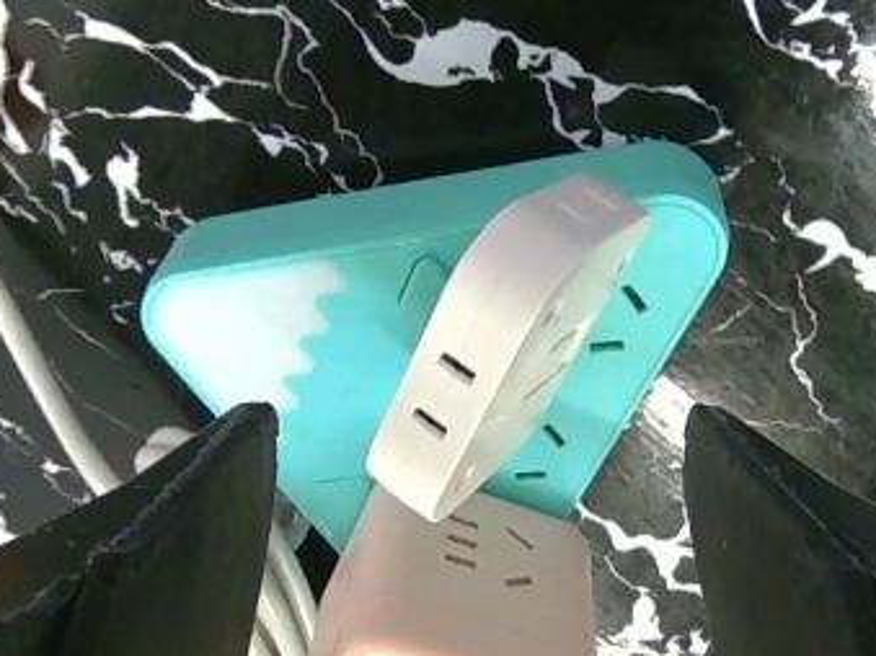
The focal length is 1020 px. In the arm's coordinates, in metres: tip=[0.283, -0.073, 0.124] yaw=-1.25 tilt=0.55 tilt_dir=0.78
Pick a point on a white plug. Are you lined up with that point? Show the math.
White plug: pixel (533, 282)
Going straight down, the gripper lands at: (512, 369)
Error right in the image ≈ 0.003 m
Error up in the image ≈ 0.014 m
Image right, in the arm's axes = (cos(yaw), sin(yaw)) = (cos(-1.25), sin(-1.25)) = (0.315, -0.949)
Image up, in the arm's axes = (-sin(yaw), cos(yaw)) = (0.949, 0.315)
Move = error right × image right + error up × image up = 0.003 × (0.315, -0.949) + 0.014 × (0.949, 0.315) = (0.014, 0.002) m
Target = tip + move = (0.283, -0.073) + (0.014, 0.002) = (0.297, -0.071) m
Length of the move = √(0.014² + 0.002²) = 0.014 m
Lined up (within 0.02 m)? 0.014 < 0.02, so yes
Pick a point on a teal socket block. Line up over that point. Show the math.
Teal socket block: pixel (298, 303)
Going straight down, the gripper lands at: (512, 369)
Error right in the image ≈ -0.061 m
Error up in the image ≈ -0.012 m (measured in the arm's xy plane; from this camera angle, the point appears above the landing spot)
Image right, in the arm's axes = (cos(yaw), sin(yaw)) = (cos(-1.25), sin(-1.25)) = (0.315, -0.949)
Image up, in the arm's axes = (-sin(yaw), cos(yaw)) = (0.949, 0.315)
Move = error right × image right + error up × image up = -0.061 × (0.315, -0.949) + (-0.012) × (0.949, 0.315) = (-0.031, 0.054) m
Target = tip + move = (0.283, -0.073) + (-0.031, 0.054) = (0.252, -0.019) m
Length of the move = √((-0.031)² + 0.054²) = 0.062 m
Lined up before moving (within 0.02 m)? 0.062 ≥ 0.02, so no
